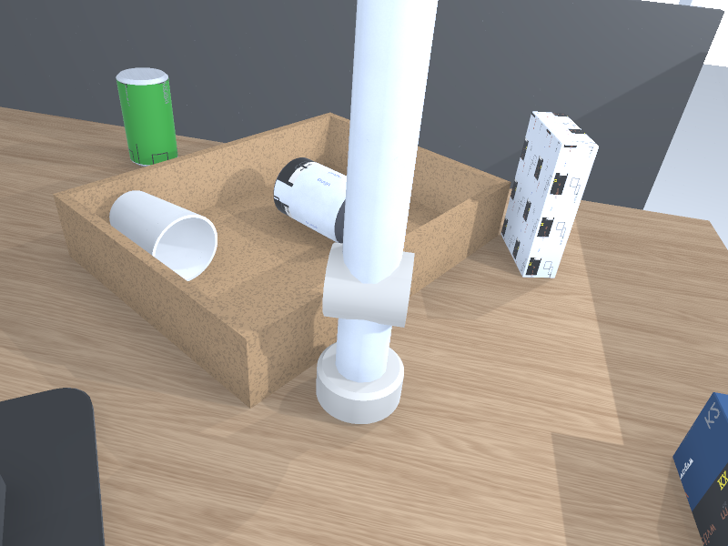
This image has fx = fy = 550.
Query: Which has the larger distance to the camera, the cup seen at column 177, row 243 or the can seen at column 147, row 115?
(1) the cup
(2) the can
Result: 2
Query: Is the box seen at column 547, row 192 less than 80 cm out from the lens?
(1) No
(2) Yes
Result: 2
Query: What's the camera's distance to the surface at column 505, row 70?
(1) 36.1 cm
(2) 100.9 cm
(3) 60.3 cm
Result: 2
